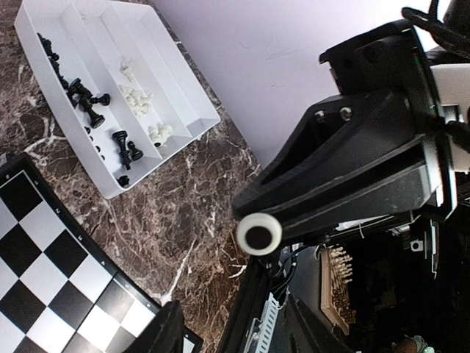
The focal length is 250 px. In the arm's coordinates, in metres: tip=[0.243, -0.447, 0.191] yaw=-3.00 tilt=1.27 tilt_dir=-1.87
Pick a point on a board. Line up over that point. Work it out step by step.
Board: pixel (69, 301)
Spot straight below the gripper: (83, 308)
Offset right in the picture: about -0.014 m
Offset up in the picture: about 0.003 m
Picture right, in the arm's axes = (cos(yaw), sin(yaw)) = (cos(-3.00), sin(-3.00)) = (-0.990, -0.141)
Picture up, in the arm's axes = (-sin(yaw), cos(yaw)) = (0.141, -0.990)
Move = offset right * picture right + offset up * picture up = -0.014 * (-0.990, -0.141) + 0.003 * (0.141, -0.990) = (0.014, -0.001) m
Target = tip + move = (0.243, -0.447) + (0.014, -0.001) = (0.257, -0.448) m
Length of the move = sqrt(0.014^2 + (-0.001)^2) = 0.014 m
Lined up before moving (within 0.02 m)? 0.014 < 0.02, so yes
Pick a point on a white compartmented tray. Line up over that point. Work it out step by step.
White compartmented tray: pixel (113, 34)
Spot straight below the gripper: (83, 308)
Offset right in the picture: about -0.089 m (measured parallel to the ground, though from here the point appears right of the landing spot)
Offset up in the picture: about 0.360 m
Picture right, in the arm's axes = (cos(yaw), sin(yaw)) = (cos(-3.00), sin(-3.00)) = (-0.990, -0.141)
Picture up, in the arm's axes = (-sin(yaw), cos(yaw)) = (0.141, -0.990)
Move = offset right * picture right + offset up * picture up = -0.089 * (-0.990, -0.141) + 0.360 * (0.141, -0.990) = (0.139, -0.344) m
Target = tip + move = (0.243, -0.447) + (0.139, -0.344) = (0.382, -0.791) m
Length of the move = sqrt(0.139^2 + (-0.344)^2) = 0.371 m
Lined up before moving (within 0.02 m)? 0.371 >= 0.02, so no
